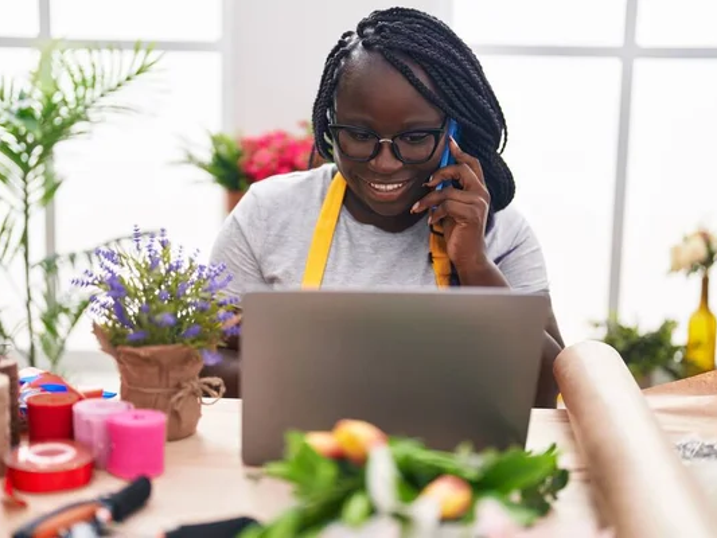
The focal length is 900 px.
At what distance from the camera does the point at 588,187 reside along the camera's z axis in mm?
3443

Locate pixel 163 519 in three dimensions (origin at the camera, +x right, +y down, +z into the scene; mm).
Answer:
(-180, 232, 826)

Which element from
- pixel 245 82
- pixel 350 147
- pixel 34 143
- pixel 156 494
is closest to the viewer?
pixel 156 494

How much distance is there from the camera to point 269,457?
957mm

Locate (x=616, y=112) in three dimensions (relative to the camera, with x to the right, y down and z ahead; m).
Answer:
(0.97, -0.59, 3.39)

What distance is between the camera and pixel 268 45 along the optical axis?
3.20 meters

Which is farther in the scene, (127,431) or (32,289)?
(32,289)

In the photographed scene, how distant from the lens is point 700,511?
0.70 metres

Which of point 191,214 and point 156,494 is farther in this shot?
point 191,214

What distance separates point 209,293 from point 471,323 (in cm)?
33

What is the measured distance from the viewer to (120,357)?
101cm

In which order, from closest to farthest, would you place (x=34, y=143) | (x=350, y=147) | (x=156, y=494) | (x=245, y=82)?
(x=156, y=494), (x=350, y=147), (x=34, y=143), (x=245, y=82)

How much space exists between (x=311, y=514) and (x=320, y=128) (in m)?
1.20

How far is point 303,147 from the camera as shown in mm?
2859

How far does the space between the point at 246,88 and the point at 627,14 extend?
1420mm

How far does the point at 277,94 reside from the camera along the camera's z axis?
10.6 feet

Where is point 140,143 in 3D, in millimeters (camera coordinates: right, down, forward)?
(-839, -484, 3439)

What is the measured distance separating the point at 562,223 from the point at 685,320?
57cm

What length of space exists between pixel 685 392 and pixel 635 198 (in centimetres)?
224

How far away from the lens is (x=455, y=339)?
2.84ft

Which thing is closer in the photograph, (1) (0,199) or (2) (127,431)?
(2) (127,431)

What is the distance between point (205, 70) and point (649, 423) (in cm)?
281

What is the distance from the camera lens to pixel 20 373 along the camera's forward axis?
1.23 m
